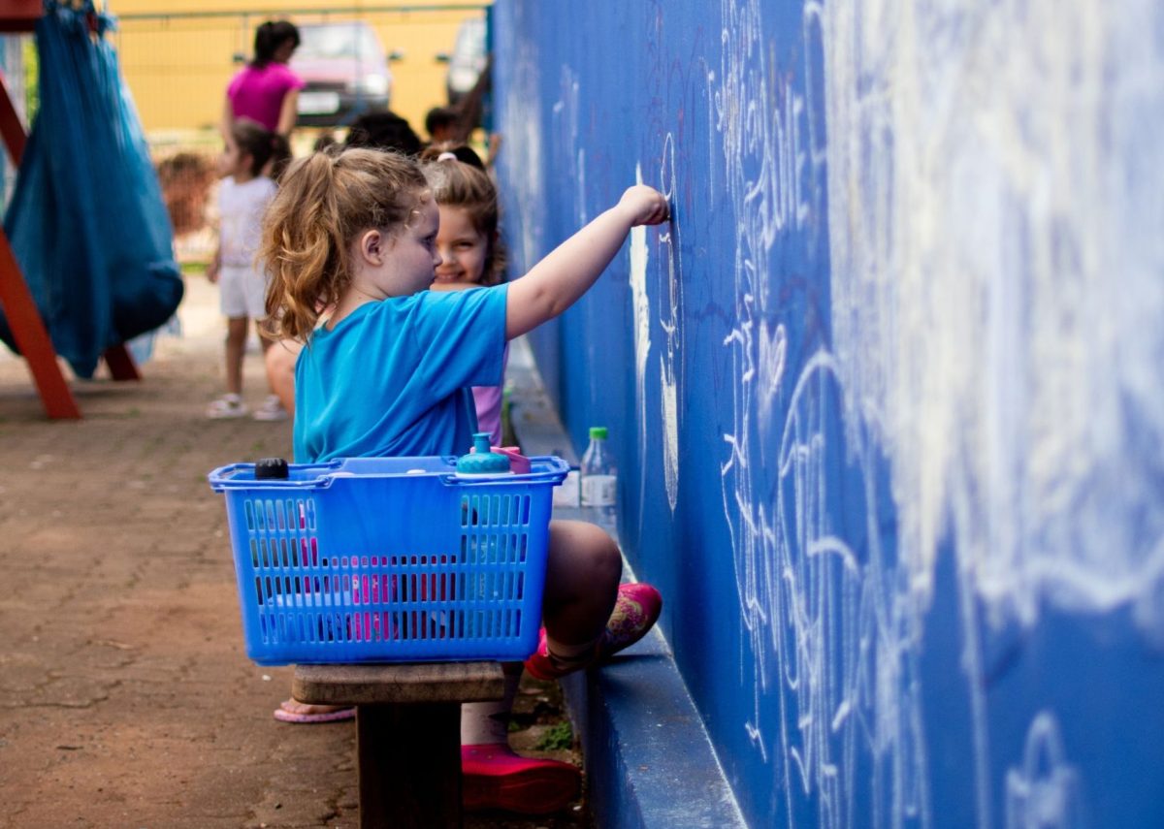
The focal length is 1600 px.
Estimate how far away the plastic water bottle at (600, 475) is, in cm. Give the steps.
Endpoints: (598, 426), (598, 524)
True span ≈ 29.6 cm
Apparent span = 524 − 426 = 98 px
Depth = focal length × true span / apparent span = 1600 × 29.6 / 98 = 483.3 cm
